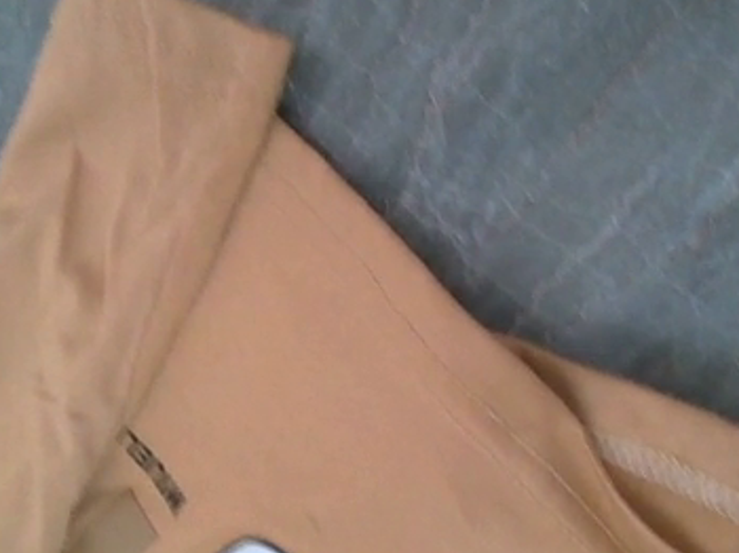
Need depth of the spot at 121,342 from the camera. 21.7 cm
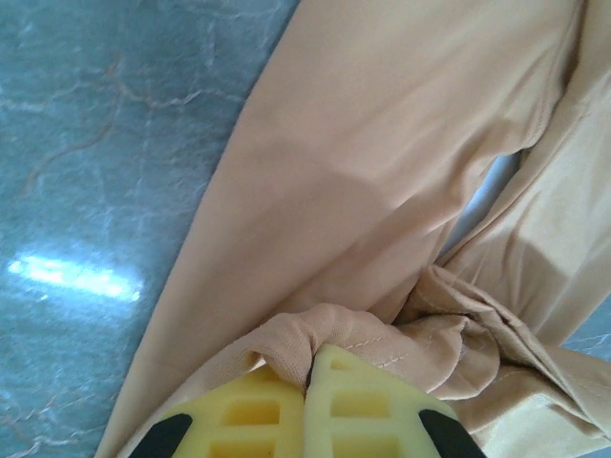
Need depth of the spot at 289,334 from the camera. 8.6 cm
